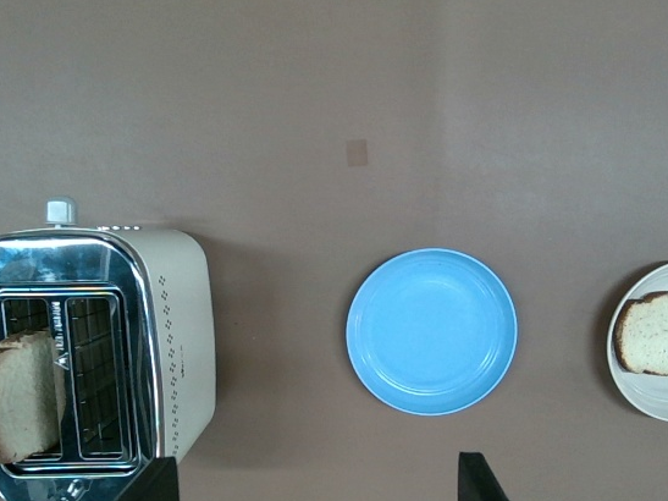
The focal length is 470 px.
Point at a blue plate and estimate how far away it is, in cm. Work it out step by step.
Location: (430, 335)
Edge pixels: (347, 331), (517, 331)
Apparent size = 517 - 347 = 170 px
Physical size ≈ 19.8 cm
Distance from the camera = focal length * physical size / apparent size = 470 * 19.8 / 170 = 54.7 cm
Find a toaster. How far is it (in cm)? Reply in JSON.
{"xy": [119, 293], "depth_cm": 38.3}
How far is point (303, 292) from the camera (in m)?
0.56
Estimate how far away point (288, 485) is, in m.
0.60
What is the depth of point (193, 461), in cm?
59.2
